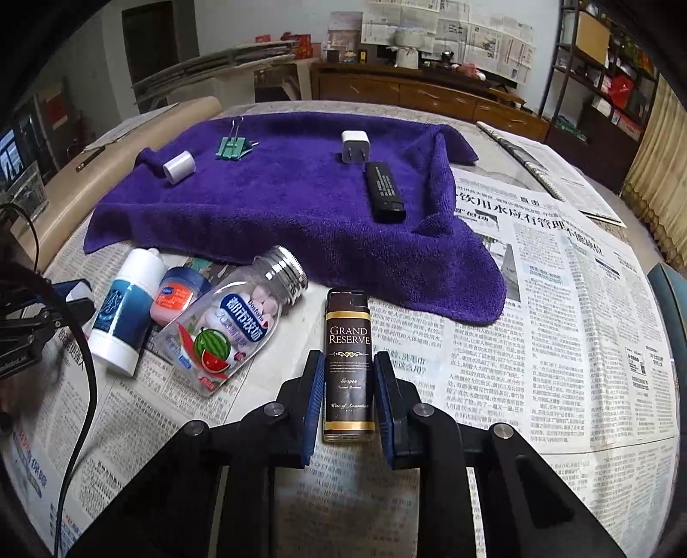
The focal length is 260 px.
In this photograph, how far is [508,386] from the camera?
12.0cm

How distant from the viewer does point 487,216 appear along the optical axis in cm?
20.6

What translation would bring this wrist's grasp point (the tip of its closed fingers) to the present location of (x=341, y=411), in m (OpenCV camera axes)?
(-0.004, 0.014, -0.023)

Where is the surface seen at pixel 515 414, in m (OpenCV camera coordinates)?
(0.089, 0.065, 0.110)

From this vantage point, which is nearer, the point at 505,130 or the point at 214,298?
the point at 214,298

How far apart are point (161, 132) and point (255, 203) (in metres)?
0.361

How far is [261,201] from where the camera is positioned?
0.202m

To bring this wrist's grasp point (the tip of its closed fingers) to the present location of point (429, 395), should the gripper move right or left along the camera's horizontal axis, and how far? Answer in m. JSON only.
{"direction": "right", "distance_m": 0.039}

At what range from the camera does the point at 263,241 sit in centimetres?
14.7

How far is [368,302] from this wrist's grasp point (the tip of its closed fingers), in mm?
39

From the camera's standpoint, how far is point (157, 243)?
16.7cm

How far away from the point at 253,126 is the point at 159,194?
0.149 meters

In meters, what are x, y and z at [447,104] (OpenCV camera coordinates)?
(0.712, -1.359, 1.456)

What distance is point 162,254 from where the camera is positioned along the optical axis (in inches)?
6.84

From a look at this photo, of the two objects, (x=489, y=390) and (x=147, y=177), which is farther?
(x=147, y=177)

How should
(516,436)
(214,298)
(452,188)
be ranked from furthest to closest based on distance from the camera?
(452,188) > (214,298) > (516,436)

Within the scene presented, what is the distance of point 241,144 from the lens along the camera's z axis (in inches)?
9.76

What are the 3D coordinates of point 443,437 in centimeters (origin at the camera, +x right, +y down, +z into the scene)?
(2.7, 4.1, 6.4)

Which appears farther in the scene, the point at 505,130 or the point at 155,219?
the point at 505,130

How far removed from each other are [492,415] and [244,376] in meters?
0.130

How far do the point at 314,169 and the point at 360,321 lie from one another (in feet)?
0.561

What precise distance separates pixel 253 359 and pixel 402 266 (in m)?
0.091

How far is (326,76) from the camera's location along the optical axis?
1.491 meters

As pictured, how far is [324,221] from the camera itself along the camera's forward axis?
0.135 meters

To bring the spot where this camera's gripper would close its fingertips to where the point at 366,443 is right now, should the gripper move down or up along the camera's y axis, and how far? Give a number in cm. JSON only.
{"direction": "down", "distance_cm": 3.2}

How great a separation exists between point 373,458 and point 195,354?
0.306ft

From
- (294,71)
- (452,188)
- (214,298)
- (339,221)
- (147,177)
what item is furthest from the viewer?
(294,71)
